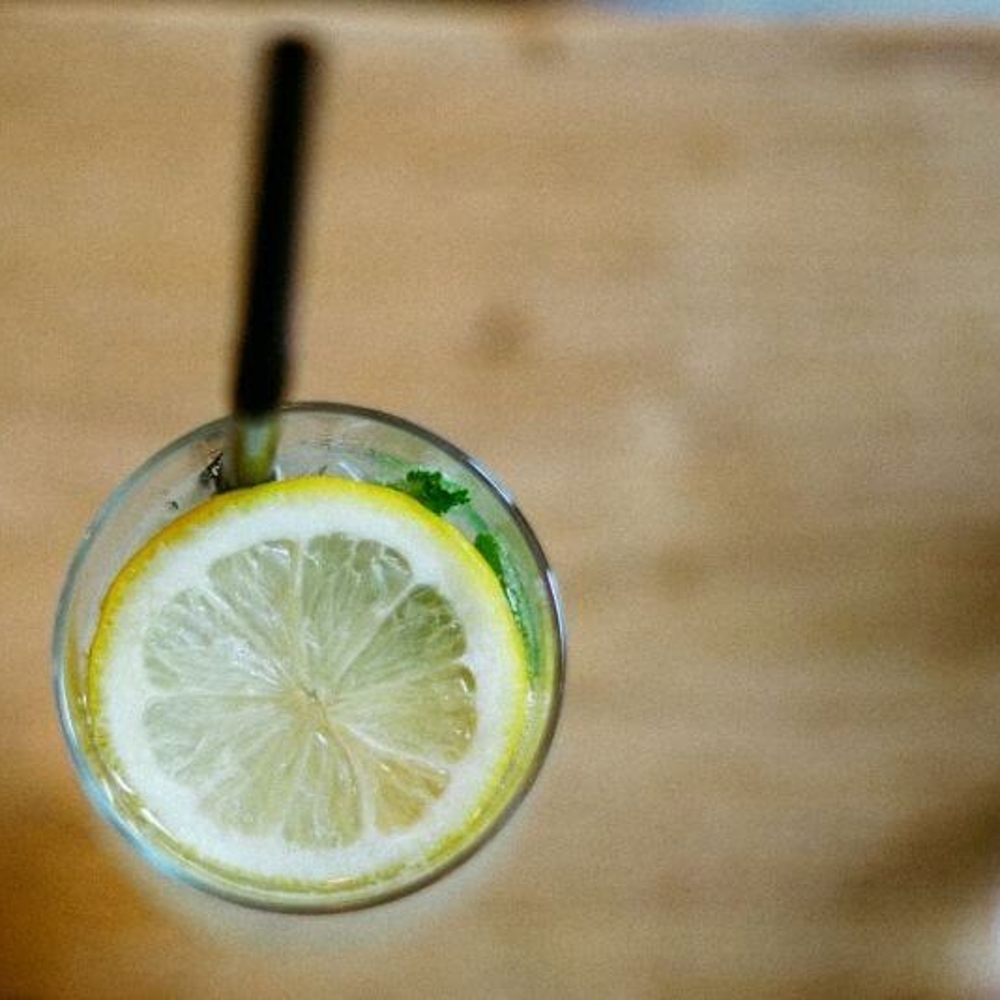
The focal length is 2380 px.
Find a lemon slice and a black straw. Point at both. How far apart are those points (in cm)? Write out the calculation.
Lemon slice: at (309, 684), depth ≈ 34.8 cm
Black straw: at (272, 259), depth ≈ 32.3 cm
Offset across the image ≈ 6.0 cm
Depth offset = 34.8 - 32.3 = 2.5 cm
Total distance = sqrt(offset across the image^2 + depth offset^2) = sqrt(6.0^2 + 2.5^2) = 6.5 cm
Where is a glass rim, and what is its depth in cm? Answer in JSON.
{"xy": [193, 873], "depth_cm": 33.2}
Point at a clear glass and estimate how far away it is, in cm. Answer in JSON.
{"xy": [302, 455], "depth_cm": 35.8}
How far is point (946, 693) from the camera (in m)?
0.376
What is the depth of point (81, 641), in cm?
34.7
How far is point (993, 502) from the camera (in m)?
0.384
